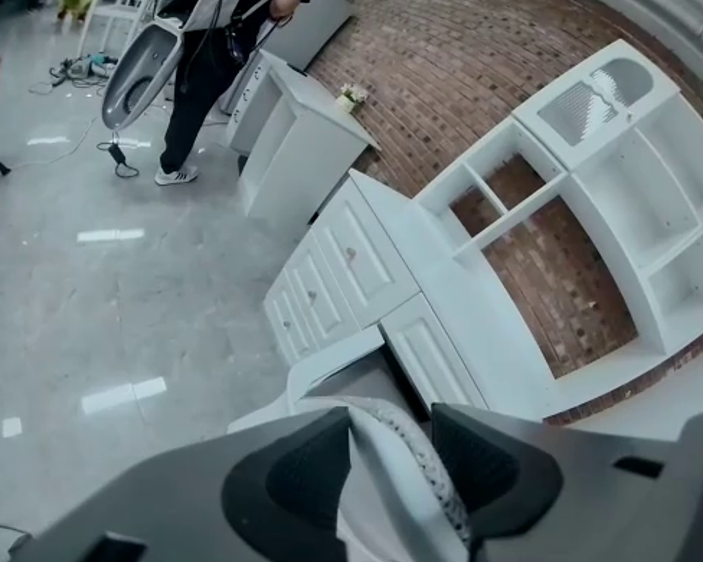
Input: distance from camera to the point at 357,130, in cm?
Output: 112.7 cm.
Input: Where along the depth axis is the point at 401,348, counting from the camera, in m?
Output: 0.504 m.
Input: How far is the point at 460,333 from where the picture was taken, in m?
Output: 0.436 m.
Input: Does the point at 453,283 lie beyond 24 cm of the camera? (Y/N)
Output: Y.
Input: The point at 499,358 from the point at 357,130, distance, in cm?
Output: 130.5 cm.
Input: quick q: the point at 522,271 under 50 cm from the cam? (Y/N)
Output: N.
